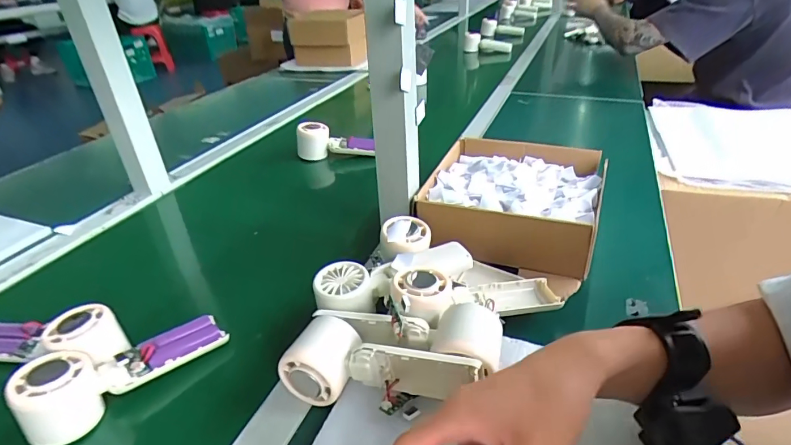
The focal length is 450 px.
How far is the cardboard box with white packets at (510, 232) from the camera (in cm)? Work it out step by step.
Endpoints: (414, 207), (601, 207)
Actual size ≈ 24.2 cm
Size in pixels = 601 - 414 = 187 px
Depth = focal length · actual size / size in pixels = 450 · 24.2 / 187 = 58.2 cm
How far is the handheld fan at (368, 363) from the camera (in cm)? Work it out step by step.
Endpoints: (306, 327), (476, 380)
Actual size ≈ 14.4 cm
Size in pixels = √((476 - 306)² + (380 - 327)²) = 178 px
Depth = focal length · actual size / size in pixels = 450 · 14.4 / 178 = 36.4 cm
